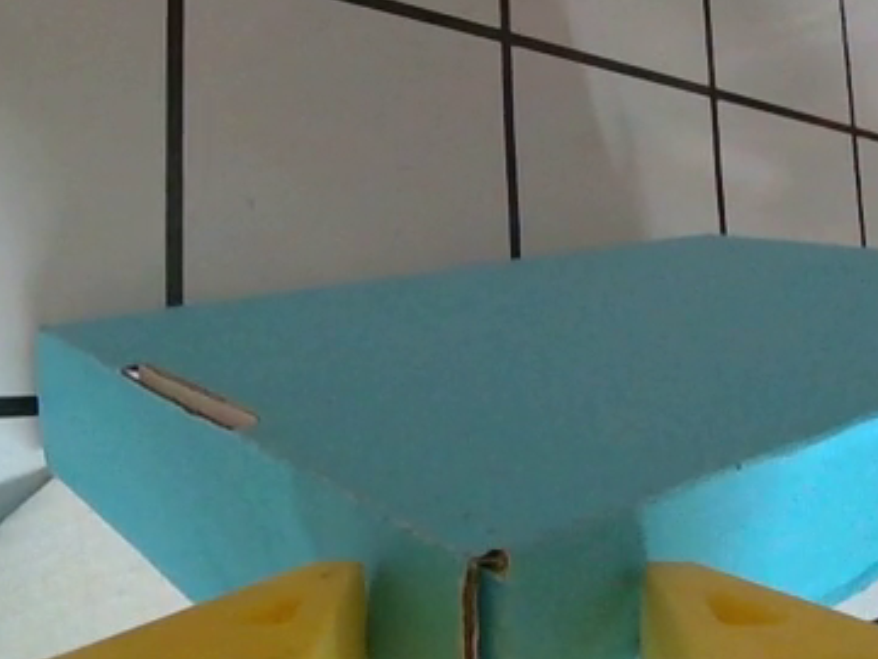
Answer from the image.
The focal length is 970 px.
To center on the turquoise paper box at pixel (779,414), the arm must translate right.
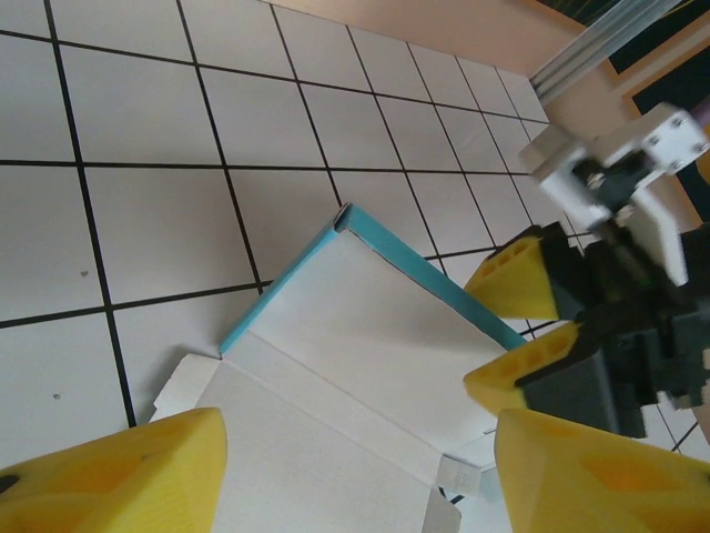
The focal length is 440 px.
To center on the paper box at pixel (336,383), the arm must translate left.
